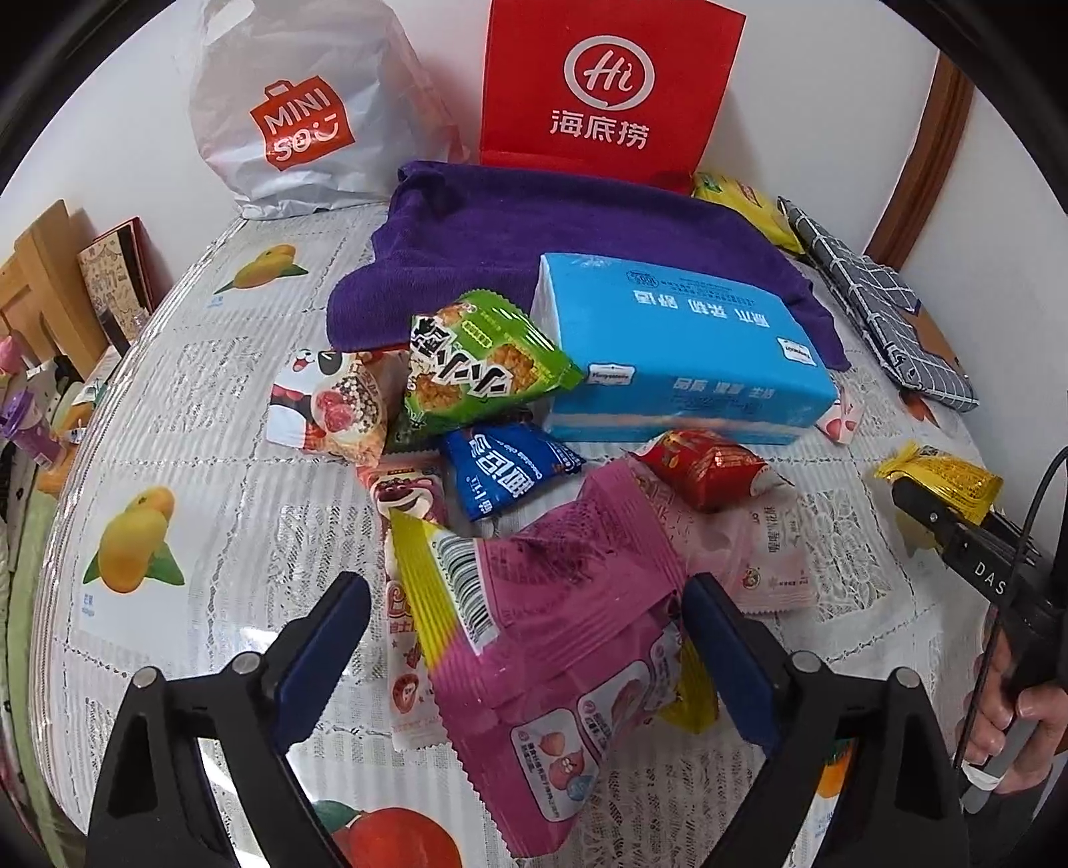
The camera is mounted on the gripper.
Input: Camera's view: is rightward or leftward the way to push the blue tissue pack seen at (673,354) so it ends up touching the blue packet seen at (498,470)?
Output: leftward
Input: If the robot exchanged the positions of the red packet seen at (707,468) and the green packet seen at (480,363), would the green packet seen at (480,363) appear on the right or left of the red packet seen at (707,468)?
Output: right
